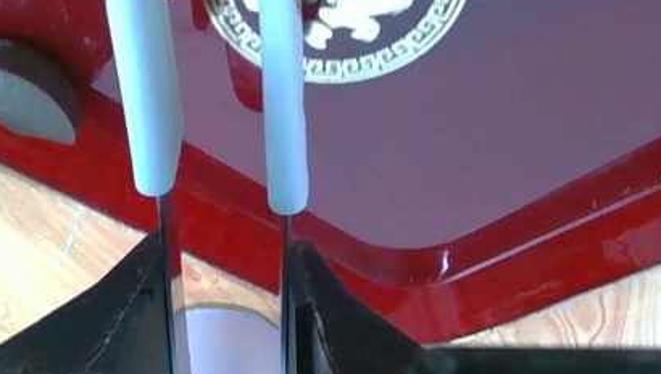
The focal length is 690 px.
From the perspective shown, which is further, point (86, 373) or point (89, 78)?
point (89, 78)

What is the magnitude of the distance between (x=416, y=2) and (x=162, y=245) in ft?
0.24

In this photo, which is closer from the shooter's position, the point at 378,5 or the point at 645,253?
the point at 378,5

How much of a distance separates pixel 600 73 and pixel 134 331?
0.12 m

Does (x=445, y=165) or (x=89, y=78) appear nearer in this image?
(x=89, y=78)

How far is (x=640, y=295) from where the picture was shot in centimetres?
25.2

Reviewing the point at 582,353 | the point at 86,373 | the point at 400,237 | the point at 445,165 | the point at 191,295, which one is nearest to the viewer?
the point at 582,353

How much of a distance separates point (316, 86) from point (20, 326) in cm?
17.4

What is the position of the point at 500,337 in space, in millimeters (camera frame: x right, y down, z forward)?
(64, 57, 274)

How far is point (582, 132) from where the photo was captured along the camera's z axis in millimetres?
182

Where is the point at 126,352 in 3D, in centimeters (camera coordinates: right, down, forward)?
(-2.6, 2.1, 8.8)

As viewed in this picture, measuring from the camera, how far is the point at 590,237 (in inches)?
8.45

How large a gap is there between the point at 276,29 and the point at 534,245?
0.431ft

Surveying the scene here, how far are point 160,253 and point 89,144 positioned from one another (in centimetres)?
5.8

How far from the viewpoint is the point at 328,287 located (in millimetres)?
108

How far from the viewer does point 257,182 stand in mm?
194

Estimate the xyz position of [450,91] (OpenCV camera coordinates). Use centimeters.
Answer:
(2.8, -2.3, 16.8)

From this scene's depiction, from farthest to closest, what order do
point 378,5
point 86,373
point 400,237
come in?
1. point 400,237
2. point 378,5
3. point 86,373

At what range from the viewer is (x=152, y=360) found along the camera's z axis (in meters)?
0.11

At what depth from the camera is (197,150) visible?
0.18 m

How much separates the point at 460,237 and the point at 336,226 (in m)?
0.04

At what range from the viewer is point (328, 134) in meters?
0.18

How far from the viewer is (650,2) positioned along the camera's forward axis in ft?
0.49
